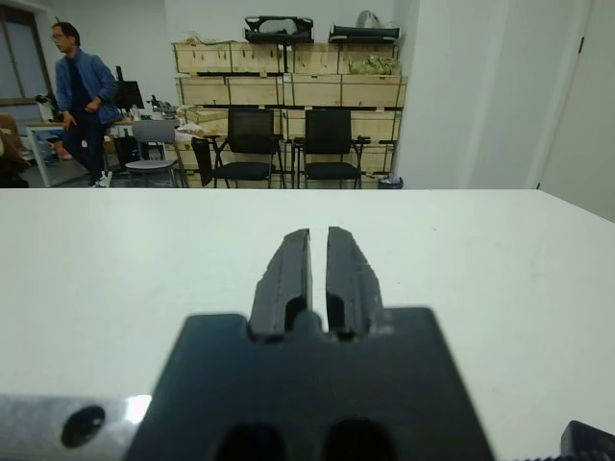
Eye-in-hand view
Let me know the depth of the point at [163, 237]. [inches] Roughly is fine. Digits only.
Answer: 16
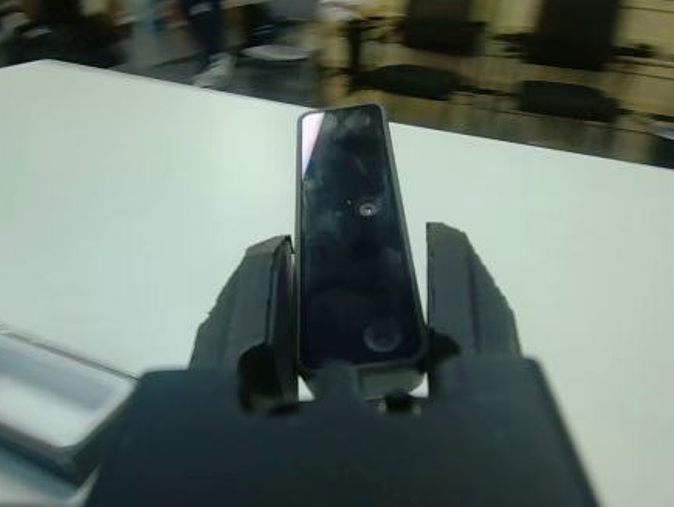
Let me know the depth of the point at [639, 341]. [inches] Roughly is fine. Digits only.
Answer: 12
